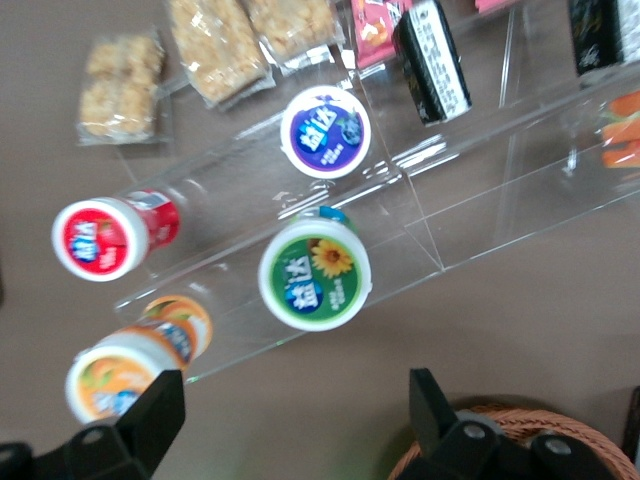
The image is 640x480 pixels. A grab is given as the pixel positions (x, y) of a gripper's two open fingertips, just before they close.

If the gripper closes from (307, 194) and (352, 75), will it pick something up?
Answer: No

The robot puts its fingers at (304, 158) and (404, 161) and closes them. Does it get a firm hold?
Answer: No

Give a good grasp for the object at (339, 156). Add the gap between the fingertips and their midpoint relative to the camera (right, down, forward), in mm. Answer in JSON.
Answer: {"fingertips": [[275, 158], [379, 112]], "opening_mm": 77, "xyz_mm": [2, -72, 262]}

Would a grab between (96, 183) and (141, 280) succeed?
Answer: Yes

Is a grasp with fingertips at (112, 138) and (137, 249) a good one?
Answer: No

